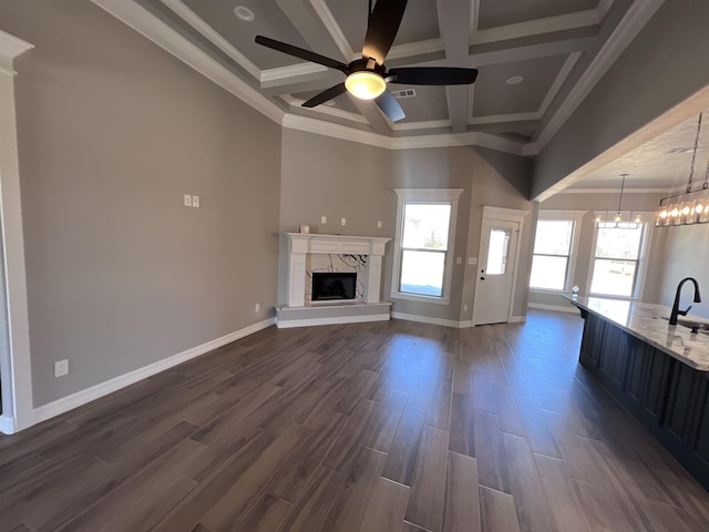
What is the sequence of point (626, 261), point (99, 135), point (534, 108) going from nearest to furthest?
point (99, 135) < point (534, 108) < point (626, 261)

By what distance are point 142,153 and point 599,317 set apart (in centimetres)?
493

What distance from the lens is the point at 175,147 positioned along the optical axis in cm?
298

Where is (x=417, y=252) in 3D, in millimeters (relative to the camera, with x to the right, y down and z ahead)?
(1170, -259, 5488)

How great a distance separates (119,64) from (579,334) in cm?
724

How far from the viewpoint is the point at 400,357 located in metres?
3.77

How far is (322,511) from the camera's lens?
162cm

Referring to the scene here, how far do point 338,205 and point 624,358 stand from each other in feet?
13.7

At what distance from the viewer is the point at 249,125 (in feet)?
12.9

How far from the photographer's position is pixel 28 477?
1737 mm

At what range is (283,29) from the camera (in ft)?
9.40

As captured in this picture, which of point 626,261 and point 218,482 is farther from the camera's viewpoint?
point 626,261

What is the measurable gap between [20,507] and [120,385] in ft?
3.97

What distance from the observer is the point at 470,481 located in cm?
187

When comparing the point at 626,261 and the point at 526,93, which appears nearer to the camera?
the point at 526,93

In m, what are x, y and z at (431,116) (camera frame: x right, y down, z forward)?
(1.20, -2.32, 4.57)

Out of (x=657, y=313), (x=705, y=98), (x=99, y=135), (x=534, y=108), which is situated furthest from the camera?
(x=534, y=108)

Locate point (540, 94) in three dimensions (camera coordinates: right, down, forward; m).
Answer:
(2.34, -2.16, 3.71)

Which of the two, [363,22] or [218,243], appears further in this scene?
[218,243]

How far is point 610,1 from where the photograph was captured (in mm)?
2240

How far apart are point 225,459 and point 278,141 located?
414 centimetres

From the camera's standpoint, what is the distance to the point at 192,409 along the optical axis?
8.05ft

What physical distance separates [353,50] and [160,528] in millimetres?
4062
